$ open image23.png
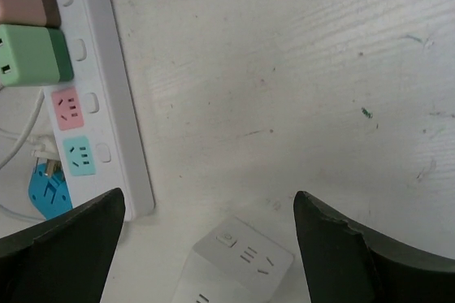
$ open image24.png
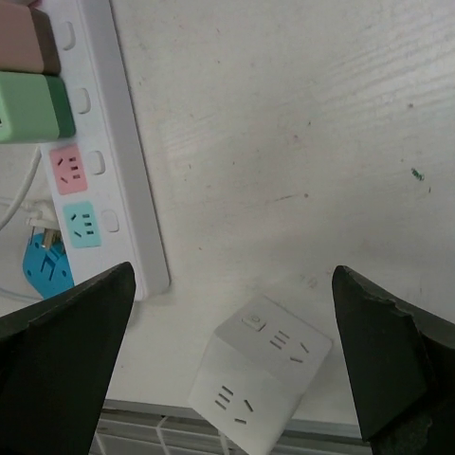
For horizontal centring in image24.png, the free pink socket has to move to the right.
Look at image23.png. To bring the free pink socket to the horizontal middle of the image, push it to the right.
